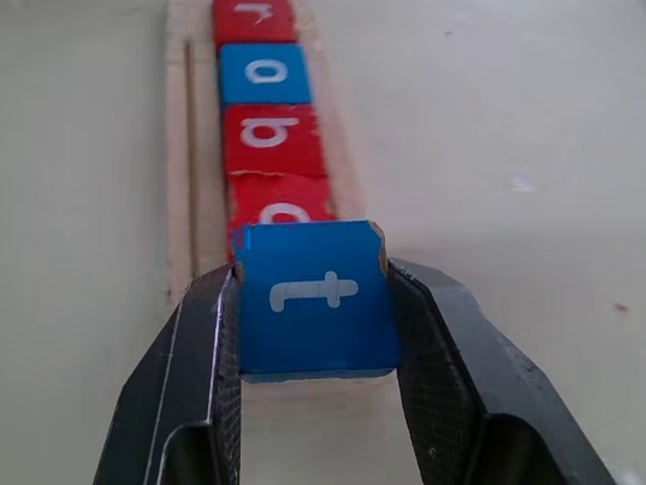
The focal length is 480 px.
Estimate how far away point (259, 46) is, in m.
0.179
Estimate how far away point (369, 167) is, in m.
0.161
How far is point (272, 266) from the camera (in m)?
0.097
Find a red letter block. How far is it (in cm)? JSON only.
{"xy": [271, 140], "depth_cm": 15.6}
